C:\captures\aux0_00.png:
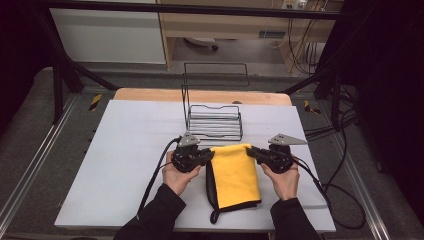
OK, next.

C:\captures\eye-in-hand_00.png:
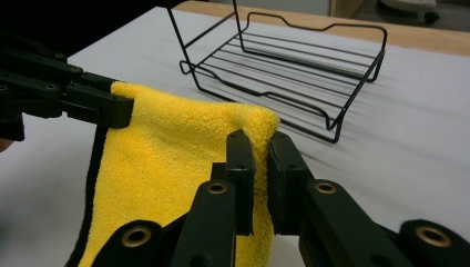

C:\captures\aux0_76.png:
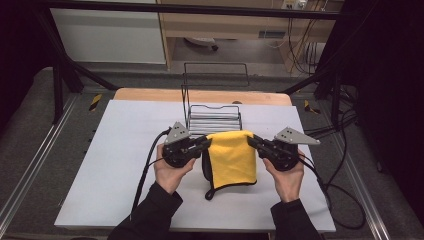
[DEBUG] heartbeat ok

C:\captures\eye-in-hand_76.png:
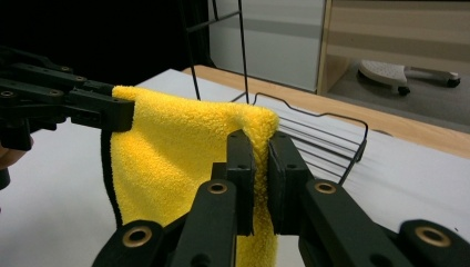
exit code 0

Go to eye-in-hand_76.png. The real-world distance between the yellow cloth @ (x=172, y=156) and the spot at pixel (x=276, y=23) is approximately 1.554 meters.
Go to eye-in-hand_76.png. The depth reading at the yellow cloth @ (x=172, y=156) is 0.147 meters.
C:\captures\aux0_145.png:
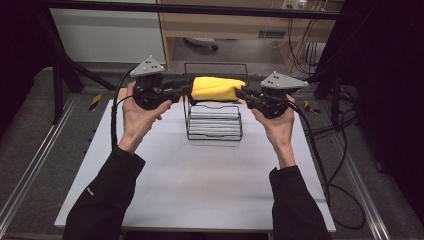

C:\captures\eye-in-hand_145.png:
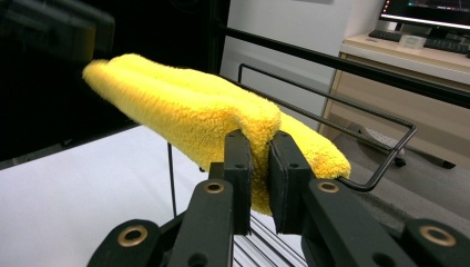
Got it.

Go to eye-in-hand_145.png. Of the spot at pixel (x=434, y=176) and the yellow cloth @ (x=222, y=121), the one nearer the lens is the yellow cloth @ (x=222, y=121).
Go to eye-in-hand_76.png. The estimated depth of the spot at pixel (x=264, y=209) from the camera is 0.093 meters.
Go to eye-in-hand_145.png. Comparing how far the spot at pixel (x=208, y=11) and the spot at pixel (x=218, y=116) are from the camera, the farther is the spot at pixel (x=208, y=11).
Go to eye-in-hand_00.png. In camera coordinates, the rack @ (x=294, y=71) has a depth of 0.327 meters.
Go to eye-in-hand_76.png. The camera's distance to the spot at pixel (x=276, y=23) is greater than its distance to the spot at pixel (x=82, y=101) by 1.345 meters.
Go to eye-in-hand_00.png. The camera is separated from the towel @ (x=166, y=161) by 0.133 meters.
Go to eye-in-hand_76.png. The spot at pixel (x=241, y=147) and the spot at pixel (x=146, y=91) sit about 0.107 meters from each other.
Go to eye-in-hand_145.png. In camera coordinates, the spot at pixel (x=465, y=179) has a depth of 1.492 meters.
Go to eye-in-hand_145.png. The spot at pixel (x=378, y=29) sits 1.496 meters from the camera.
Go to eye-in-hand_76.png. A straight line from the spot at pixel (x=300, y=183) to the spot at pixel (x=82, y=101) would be 0.152 meters long.
